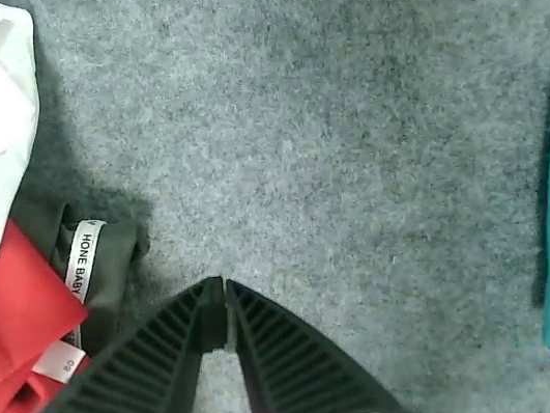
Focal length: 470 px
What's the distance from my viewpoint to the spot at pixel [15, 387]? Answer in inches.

6.4 in

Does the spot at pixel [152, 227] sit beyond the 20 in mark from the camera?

No

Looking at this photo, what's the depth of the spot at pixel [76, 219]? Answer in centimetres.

21.0 cm

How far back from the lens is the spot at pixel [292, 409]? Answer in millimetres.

85 mm

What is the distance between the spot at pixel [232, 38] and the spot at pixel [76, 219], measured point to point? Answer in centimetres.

10.6 cm

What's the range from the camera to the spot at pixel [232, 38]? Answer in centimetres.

18.5 cm

